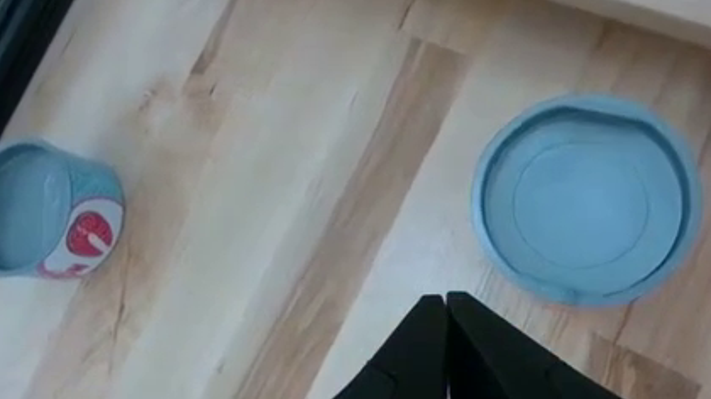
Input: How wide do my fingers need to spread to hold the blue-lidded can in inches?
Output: 2.6 in
